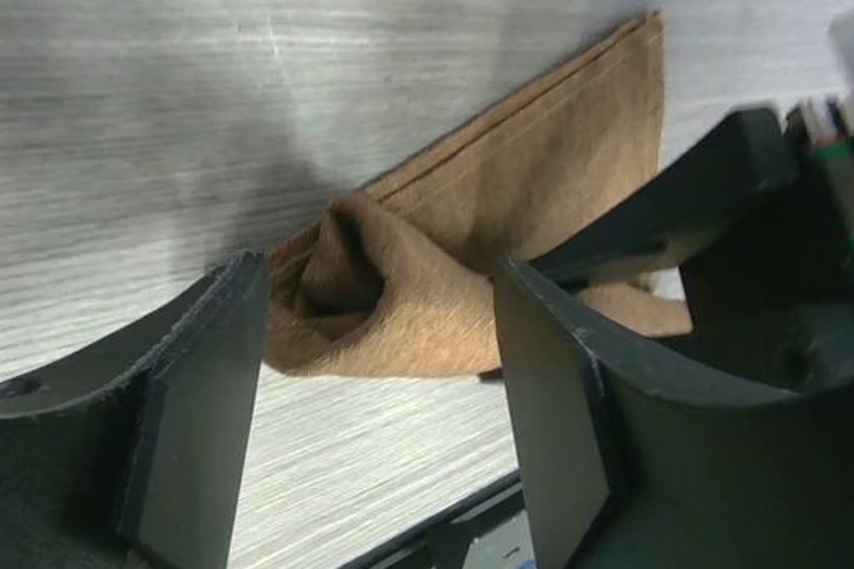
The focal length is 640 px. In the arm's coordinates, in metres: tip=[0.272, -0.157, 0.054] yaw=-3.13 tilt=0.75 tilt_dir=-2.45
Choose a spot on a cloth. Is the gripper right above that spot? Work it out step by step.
Cloth: at (422, 245)
Spot straight below the gripper: (291, 203)
Offset right in the picture ≈ 0.028 m
Offset up in the picture ≈ -0.011 m
Picture right, in the arm's axes = (cos(yaw), sin(yaw)) = (cos(-3.13), sin(-3.13)) = (-1.000, -0.012)
Picture up, in the arm's axes = (-sin(yaw), cos(yaw)) = (0.012, -1.000)
Move = offset right × picture right + offset up × picture up = 0.028 × (-1.000, -0.012) + (-0.011) × (0.012, -1.000) = (-0.028, 0.011) m
Goal = tip + move = (0.272, -0.157) + (-0.028, 0.011) = (0.244, -0.146) m
Length of the move = √((-0.028)² + 0.011²) = 0.030 m
Lined up (within 0.02 m)? 0.030 ≥ 0.02, so no
